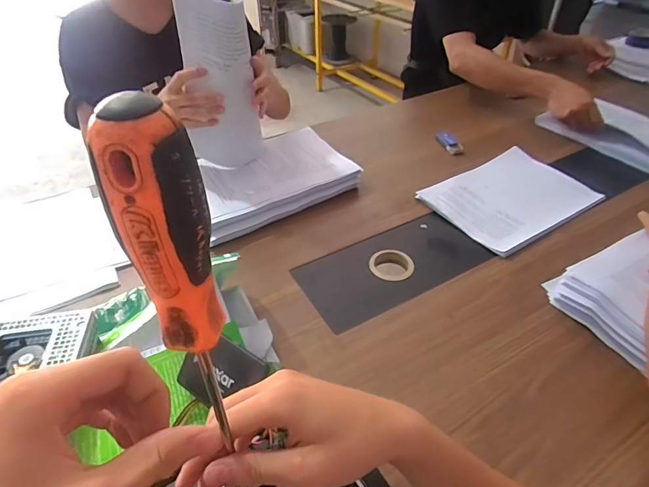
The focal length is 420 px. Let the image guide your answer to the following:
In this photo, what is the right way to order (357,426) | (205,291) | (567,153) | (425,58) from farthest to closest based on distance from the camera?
(425,58), (567,153), (357,426), (205,291)

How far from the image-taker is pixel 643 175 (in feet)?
2.96

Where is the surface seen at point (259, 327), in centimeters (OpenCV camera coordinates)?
(-8.8, 11.4, 57.1)

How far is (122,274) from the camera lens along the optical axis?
67.0 centimetres

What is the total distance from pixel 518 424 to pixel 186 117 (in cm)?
68.2

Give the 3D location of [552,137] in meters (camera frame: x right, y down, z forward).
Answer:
(0.571, -0.265, 1.059)

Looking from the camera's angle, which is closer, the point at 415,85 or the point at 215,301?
the point at 215,301

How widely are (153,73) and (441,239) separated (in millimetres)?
751

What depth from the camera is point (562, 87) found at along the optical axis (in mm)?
1037

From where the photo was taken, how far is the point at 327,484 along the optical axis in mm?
249

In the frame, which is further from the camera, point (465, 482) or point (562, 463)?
point (562, 463)

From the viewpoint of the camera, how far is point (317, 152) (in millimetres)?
872

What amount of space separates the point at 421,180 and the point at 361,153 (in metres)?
0.33

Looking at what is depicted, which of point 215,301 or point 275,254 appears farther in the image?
point 275,254

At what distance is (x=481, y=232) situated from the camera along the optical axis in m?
0.75

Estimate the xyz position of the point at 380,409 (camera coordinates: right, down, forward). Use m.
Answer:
(0.037, 0.110, 0.280)

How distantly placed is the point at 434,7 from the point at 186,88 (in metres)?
1.03

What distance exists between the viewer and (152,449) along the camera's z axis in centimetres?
19.0

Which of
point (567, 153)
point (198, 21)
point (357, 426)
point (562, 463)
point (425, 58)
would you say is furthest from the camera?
point (425, 58)

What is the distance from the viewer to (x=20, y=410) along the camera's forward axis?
0.16 metres

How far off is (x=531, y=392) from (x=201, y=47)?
68.6cm

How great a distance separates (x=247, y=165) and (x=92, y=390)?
70.2cm

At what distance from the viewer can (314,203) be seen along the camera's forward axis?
2.686ft
